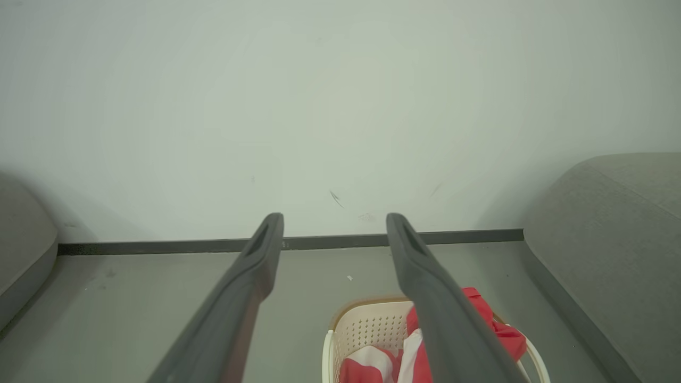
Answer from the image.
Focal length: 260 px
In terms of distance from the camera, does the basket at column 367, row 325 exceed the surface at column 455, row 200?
No.
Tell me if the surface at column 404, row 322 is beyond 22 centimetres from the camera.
Yes.
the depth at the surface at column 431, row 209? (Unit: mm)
~707 millimetres.
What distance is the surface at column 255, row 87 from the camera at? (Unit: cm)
~53.0 centimetres.
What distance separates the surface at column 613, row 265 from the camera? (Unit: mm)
~404 millimetres.
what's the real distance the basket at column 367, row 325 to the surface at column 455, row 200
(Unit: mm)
~405 millimetres.
